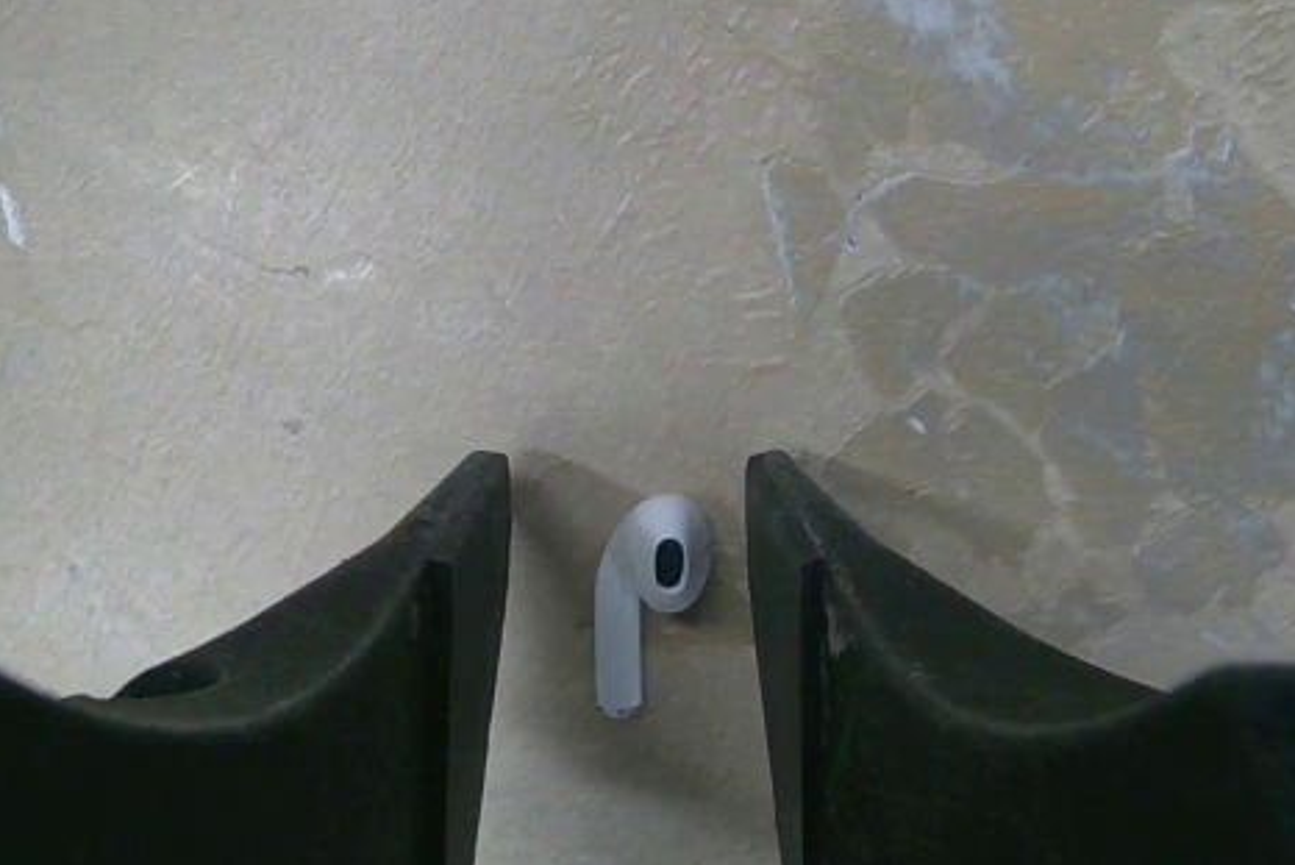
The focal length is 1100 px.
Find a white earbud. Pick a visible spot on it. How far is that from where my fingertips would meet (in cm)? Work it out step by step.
Where the fingertips would meet: pixel (626, 476), depth ≈ 15.0 cm
White earbud: pixel (657, 554), depth ≈ 15.5 cm
Forward = object depth - fingertip depth = 15.5 - 15.0 = 0.5 cm
Right of the fingertips ≈ 0.4 cm
Down from the fingertips ≈ 1.2 cm
Distance = sqrt(forward^2 + right^2 + down^2) = sqrt(0.5^2 + 0.4^2 + 1.2^2) = 1.4 cm
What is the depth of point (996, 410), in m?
0.15
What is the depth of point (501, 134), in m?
0.15
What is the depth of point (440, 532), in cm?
11.2
